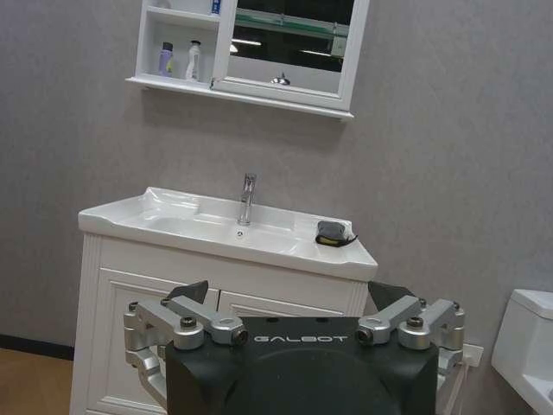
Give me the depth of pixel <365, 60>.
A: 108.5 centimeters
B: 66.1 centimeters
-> A: 108.5 centimeters
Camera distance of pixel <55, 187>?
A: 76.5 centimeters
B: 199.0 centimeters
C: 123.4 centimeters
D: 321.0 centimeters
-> C: 123.4 centimeters
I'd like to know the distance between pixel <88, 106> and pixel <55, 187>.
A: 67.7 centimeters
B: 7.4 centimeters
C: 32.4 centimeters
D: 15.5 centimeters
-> C: 32.4 centimeters
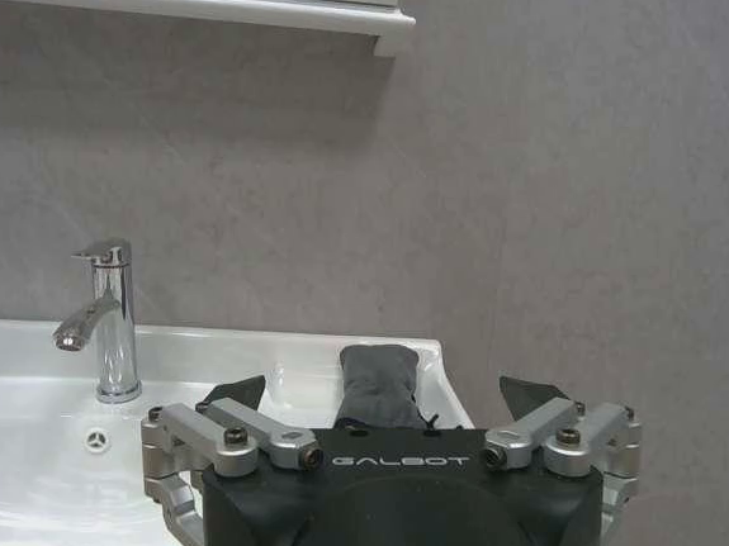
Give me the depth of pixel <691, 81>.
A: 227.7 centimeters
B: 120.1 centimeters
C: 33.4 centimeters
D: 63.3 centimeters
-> D: 63.3 centimeters
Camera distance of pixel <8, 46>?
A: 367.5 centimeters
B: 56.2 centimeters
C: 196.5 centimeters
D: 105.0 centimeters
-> B: 56.2 centimeters
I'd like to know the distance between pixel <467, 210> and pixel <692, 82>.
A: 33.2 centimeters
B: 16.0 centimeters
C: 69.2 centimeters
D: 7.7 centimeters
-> A: 33.2 centimeters
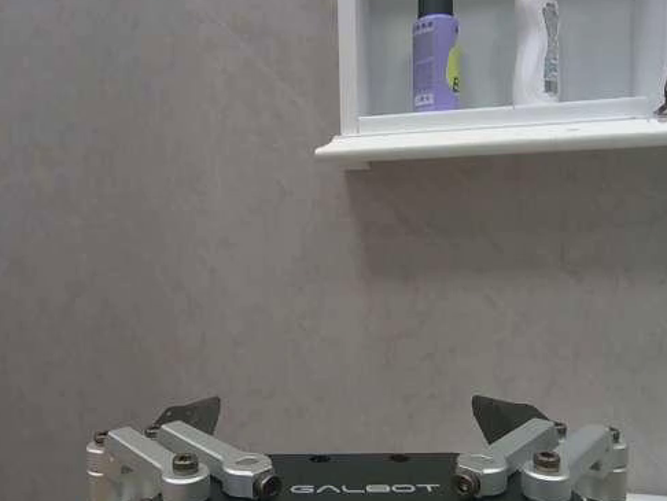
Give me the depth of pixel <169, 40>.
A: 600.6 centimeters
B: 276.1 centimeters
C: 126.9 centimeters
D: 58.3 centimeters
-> D: 58.3 centimeters
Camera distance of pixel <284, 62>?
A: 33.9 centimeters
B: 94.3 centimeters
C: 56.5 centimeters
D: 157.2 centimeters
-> C: 56.5 centimeters
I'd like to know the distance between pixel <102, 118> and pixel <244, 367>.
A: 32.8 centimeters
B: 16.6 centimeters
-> A: 32.8 centimeters
